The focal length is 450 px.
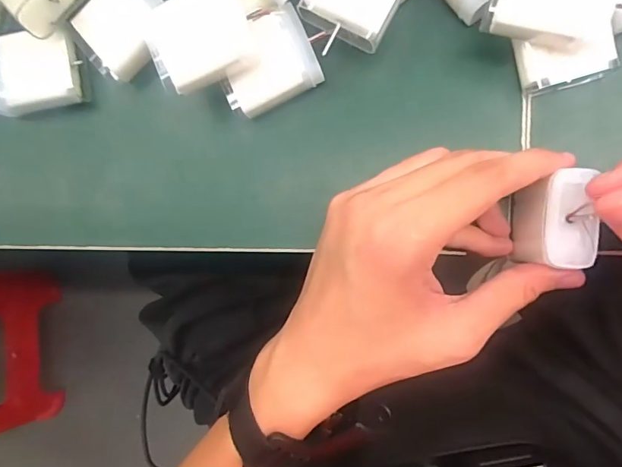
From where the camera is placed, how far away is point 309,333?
8.41 inches

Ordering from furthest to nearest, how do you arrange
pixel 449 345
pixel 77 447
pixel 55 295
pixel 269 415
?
pixel 77 447 → pixel 55 295 → pixel 269 415 → pixel 449 345

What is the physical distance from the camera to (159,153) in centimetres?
26.5

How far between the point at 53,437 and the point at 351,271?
1.589 m

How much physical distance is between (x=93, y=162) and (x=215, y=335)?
21.4 centimetres

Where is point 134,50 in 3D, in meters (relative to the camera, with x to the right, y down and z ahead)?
(-0.096, -0.099, 0.253)

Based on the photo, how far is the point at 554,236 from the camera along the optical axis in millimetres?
190

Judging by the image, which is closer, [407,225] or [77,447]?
[407,225]

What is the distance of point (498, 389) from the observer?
0.409 m

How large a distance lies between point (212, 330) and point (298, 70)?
27.2 centimetres

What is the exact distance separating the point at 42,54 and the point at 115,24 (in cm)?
6.2

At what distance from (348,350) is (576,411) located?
307 mm

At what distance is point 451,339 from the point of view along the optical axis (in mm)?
200

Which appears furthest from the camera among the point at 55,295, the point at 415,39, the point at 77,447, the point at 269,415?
the point at 77,447

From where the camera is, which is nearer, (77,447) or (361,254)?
(361,254)

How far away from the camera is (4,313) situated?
3.080ft

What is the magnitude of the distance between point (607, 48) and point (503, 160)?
0.094 m

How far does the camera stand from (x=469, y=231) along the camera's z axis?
229mm

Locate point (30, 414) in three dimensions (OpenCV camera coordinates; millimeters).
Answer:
(-686, 449, 1073)

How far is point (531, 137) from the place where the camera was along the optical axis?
0.239 metres

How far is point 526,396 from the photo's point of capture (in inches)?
15.87

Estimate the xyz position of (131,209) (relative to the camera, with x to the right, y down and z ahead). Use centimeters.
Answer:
(-10.5, -1.3, 26.5)

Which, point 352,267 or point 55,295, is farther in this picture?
point 55,295
